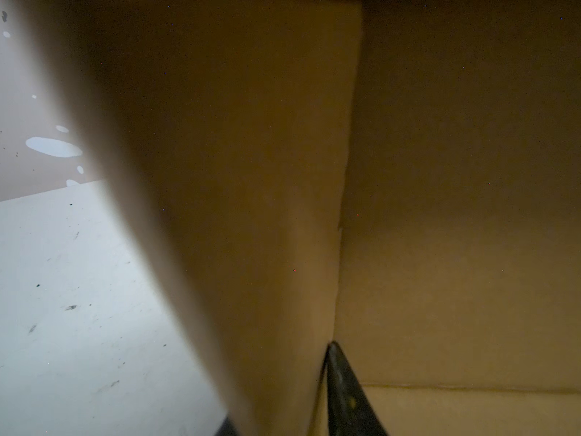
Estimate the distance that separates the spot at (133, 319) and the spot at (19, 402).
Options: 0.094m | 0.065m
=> 0.065m
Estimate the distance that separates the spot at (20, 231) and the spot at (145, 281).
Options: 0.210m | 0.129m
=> 0.210m
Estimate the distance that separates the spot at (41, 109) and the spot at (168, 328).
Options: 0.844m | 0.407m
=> 0.407m
